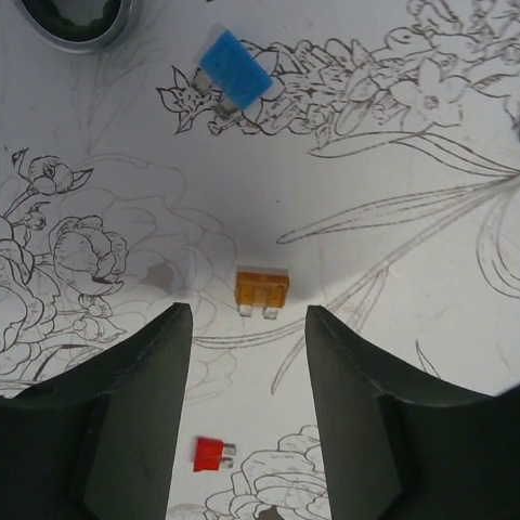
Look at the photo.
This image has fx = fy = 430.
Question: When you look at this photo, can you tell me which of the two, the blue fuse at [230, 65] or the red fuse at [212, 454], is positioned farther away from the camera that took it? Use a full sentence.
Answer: Between the blue fuse at [230, 65] and the red fuse at [212, 454], the more distant from the lens is the red fuse.

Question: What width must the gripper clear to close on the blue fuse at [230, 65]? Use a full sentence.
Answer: The width of the blue fuse at [230, 65] is 13 millimeters.

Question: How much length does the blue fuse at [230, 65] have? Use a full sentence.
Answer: The true length of the blue fuse at [230, 65], not its pixel size, is 19 millimeters.

